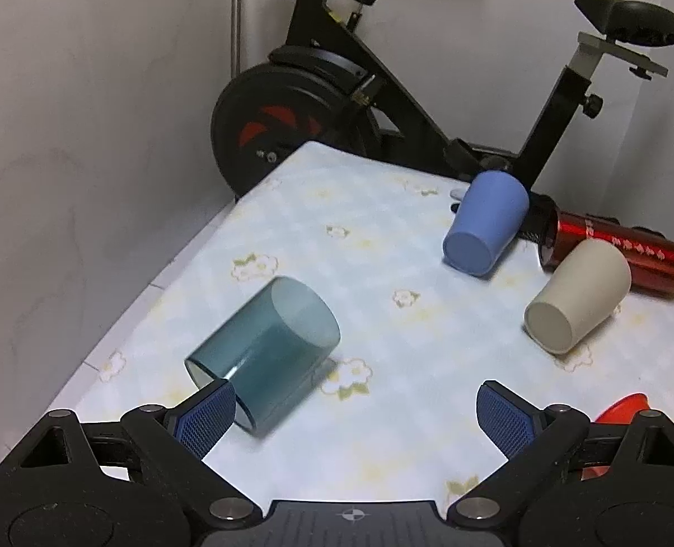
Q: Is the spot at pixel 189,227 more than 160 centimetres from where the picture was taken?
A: No.
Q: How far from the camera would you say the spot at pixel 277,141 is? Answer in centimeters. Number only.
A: 98.1
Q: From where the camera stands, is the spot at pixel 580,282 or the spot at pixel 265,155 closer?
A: spot at pixel 580,282
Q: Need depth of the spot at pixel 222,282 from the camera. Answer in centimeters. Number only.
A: 37.1
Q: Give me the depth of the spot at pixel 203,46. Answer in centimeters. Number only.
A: 97.3
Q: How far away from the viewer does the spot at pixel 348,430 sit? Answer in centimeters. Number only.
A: 26.6
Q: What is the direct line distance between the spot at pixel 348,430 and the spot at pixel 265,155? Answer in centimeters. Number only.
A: 87.9
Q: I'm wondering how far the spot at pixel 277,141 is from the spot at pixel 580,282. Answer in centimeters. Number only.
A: 82.9
